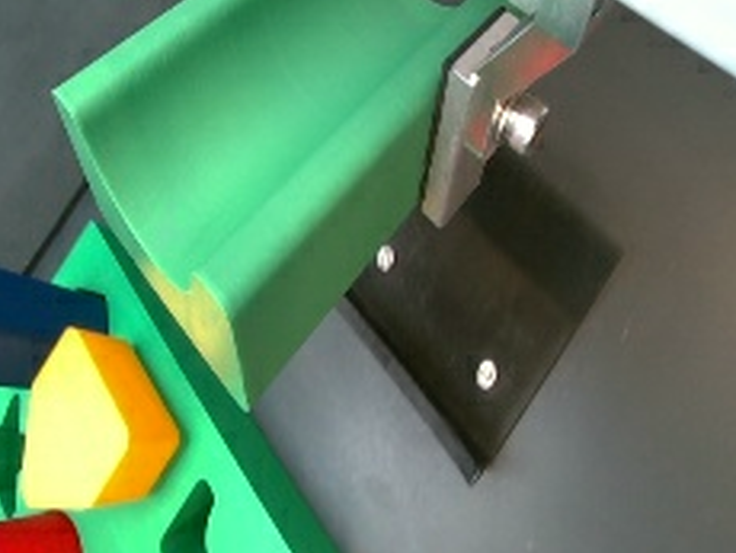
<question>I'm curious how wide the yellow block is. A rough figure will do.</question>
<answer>About 7 centimeters</answer>
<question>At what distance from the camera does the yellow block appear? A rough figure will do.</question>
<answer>About 24 centimeters</answer>
